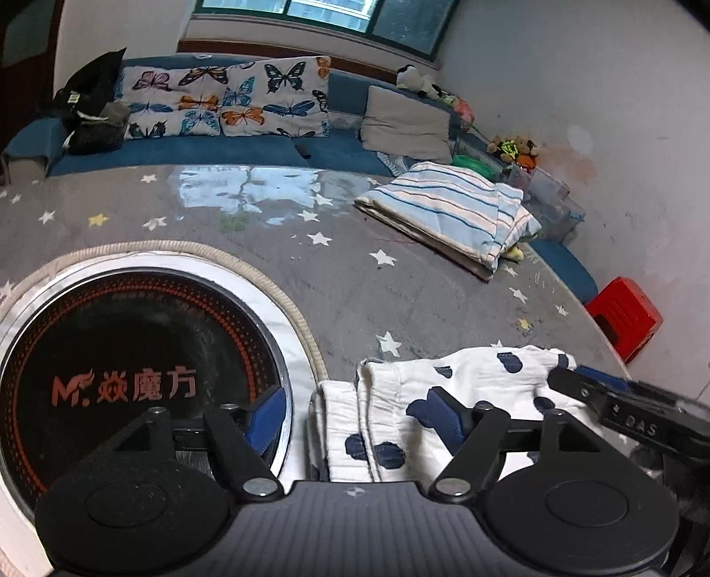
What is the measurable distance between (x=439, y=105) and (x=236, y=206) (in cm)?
210.5

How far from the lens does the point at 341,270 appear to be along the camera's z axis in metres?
0.323

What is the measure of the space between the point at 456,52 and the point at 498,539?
10.396 feet

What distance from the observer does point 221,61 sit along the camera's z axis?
4.088 feet

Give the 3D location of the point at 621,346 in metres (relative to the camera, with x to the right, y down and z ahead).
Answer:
(1.145, 0.147, 1.076)

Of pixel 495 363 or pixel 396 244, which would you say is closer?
pixel 495 363

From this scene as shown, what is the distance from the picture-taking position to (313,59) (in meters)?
1.381

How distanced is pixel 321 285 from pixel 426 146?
1906mm

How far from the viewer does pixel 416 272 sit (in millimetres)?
360

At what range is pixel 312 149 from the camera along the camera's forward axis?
145.1 centimetres

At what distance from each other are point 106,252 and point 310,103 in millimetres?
1670

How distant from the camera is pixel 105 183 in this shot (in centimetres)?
31.4

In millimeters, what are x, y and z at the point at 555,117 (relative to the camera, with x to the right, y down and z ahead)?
(1228, -1203, 1491)

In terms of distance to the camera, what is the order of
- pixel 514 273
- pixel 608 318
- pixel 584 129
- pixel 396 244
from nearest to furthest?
pixel 396 244
pixel 514 273
pixel 608 318
pixel 584 129

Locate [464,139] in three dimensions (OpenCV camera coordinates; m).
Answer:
(0.750, -1.195, 1.966)

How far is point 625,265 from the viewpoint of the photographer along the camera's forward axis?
1277mm

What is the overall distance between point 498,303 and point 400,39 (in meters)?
2.951

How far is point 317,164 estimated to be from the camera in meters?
1.329

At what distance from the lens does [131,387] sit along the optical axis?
0.181 metres

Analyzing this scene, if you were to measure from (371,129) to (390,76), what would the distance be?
0.707 meters

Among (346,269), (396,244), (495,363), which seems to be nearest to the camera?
(495,363)

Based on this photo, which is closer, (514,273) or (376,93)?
(514,273)

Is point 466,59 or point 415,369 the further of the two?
point 466,59
